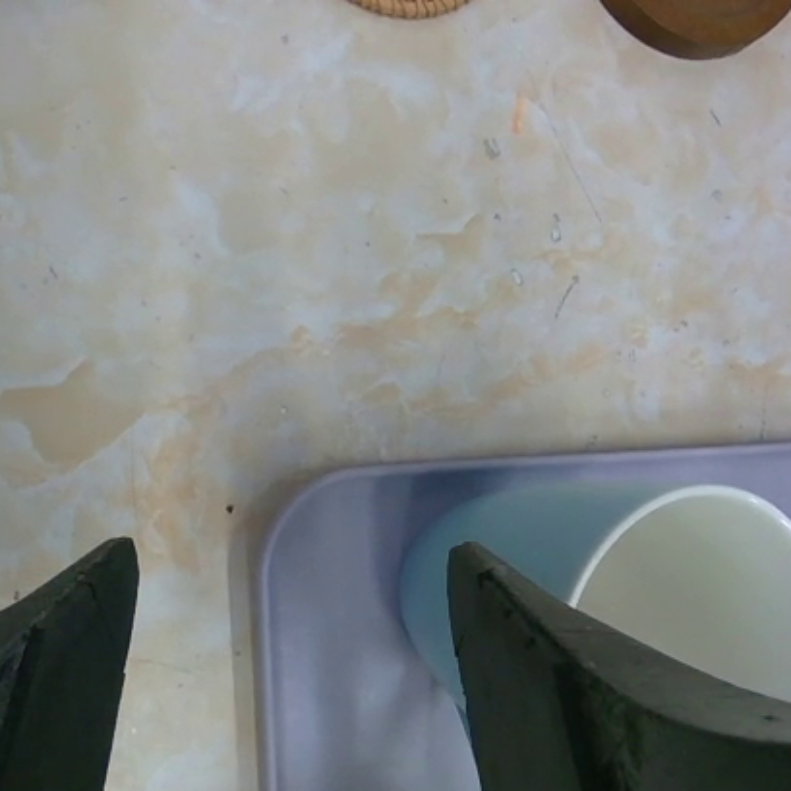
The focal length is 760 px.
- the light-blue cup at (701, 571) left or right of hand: Right.
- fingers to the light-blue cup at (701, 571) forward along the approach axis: 3 centimetres.
